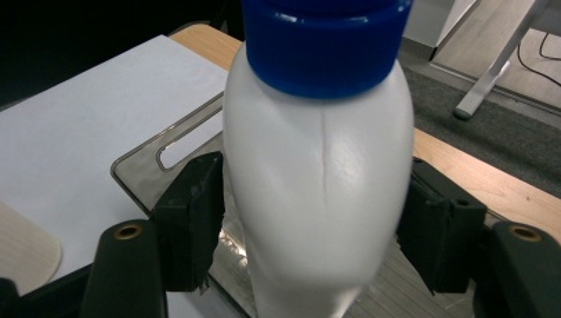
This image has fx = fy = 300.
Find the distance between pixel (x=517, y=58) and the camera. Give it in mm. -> around 1468 mm
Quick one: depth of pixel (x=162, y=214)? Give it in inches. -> around 2.7 in
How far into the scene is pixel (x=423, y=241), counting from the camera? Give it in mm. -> around 80 mm
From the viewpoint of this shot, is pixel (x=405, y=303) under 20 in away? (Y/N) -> Y
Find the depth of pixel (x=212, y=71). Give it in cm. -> around 41.7 cm
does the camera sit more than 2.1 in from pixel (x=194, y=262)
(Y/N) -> Y
